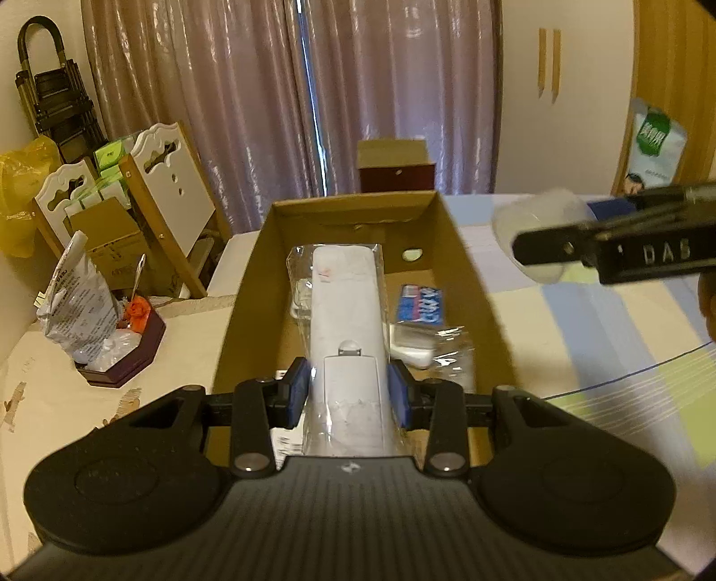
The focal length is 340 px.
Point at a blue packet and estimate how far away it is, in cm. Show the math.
Position in the image: (421, 305)
Opposite edges: (398, 302), (442, 307)
Size in pixels = sqrt((442 - 398)^2 + (307 - 302)^2) = 44 px
Real size: about 5.1 cm
Depth = focal length * real size / size in pixels = 340 * 5.1 / 44 = 39.4 cm
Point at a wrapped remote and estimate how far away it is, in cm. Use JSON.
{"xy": [347, 313], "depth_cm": 16.8}
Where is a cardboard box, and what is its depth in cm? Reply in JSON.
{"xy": [466, 286], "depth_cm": 30.5}
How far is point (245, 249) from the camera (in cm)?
119.1
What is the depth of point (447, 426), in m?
0.07
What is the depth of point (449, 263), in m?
0.36
